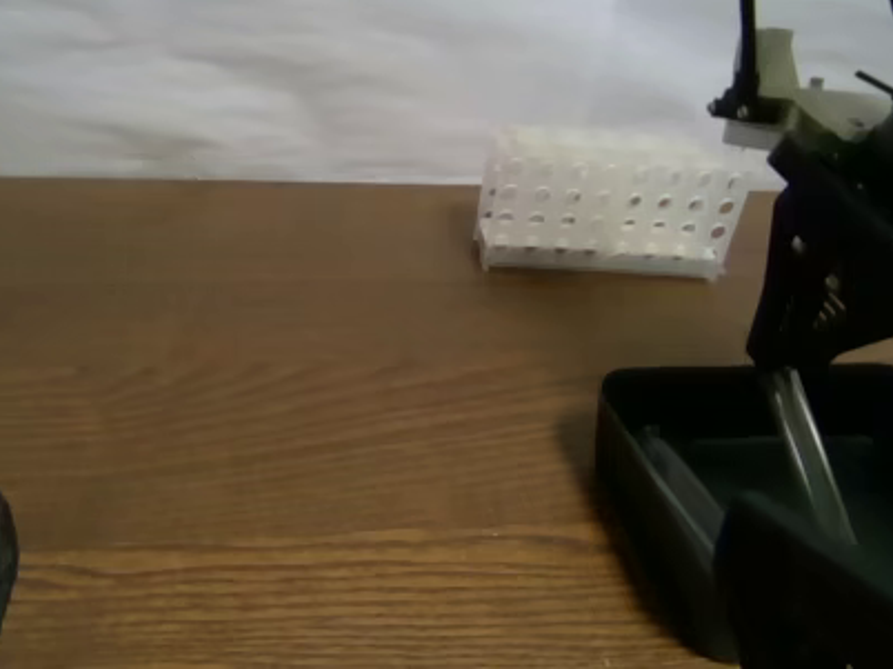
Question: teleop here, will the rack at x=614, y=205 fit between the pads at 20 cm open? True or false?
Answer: true

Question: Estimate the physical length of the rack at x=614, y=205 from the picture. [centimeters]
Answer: 18.2 cm

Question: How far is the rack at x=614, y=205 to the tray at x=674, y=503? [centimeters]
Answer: 25.7 cm

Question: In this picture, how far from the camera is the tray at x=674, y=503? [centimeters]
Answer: 29.1 cm

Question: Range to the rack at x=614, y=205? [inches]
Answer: 19.7 in

